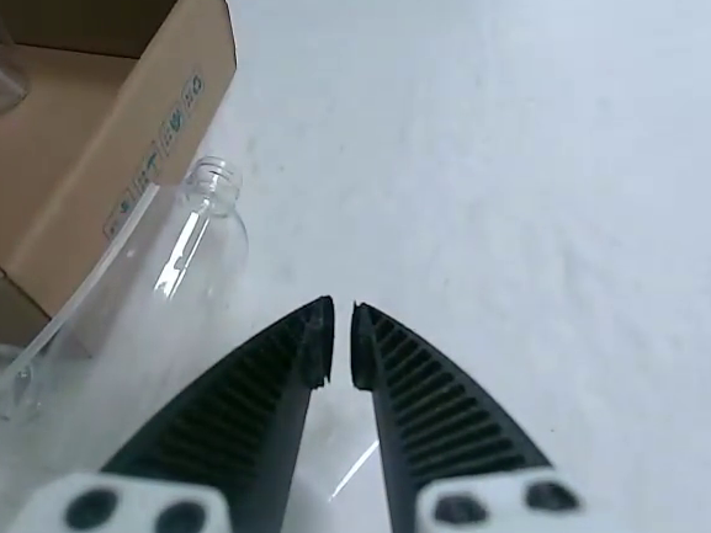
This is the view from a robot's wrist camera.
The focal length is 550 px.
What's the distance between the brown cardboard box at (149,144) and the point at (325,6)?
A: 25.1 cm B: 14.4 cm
B
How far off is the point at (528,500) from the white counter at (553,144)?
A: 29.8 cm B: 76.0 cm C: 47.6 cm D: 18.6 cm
D
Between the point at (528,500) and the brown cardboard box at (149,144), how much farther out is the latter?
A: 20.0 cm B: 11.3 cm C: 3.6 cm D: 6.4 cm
B
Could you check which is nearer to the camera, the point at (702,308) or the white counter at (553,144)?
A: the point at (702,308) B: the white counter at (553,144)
A
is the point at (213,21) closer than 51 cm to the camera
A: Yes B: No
A
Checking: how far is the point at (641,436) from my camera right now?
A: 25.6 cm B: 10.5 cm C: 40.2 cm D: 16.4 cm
D
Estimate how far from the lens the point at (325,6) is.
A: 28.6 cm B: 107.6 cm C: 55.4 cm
A
